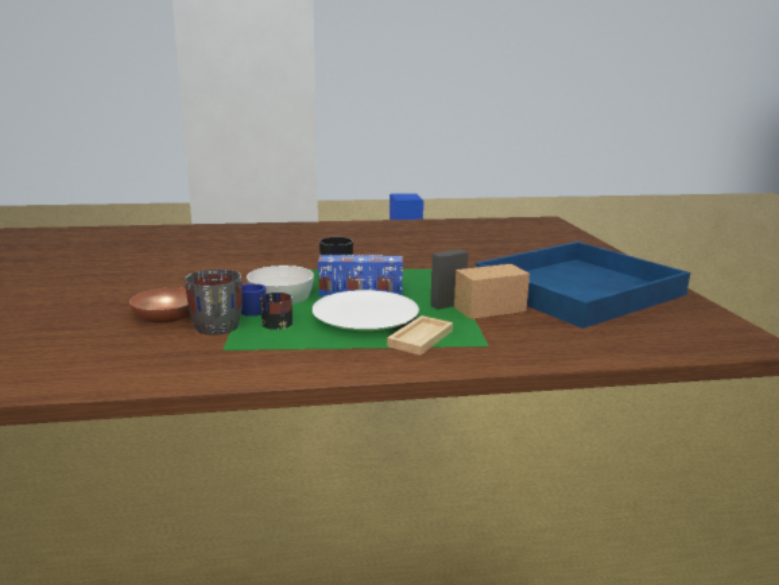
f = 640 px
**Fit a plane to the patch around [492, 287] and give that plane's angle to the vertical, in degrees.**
0°

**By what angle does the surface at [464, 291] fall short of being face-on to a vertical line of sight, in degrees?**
90°

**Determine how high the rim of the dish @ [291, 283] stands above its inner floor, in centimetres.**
3.5 centimetres

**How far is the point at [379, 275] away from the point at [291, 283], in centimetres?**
17.7 centimetres

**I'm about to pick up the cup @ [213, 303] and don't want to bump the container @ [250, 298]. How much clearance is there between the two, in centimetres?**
1.6 centimetres

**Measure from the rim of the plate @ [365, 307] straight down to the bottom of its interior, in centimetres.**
1.2 centimetres

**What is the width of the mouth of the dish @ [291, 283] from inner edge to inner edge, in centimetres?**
11.5 centimetres

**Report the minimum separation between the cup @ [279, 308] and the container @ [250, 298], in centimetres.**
2.5 centimetres

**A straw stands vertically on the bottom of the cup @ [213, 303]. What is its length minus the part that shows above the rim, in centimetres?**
8.1 centimetres

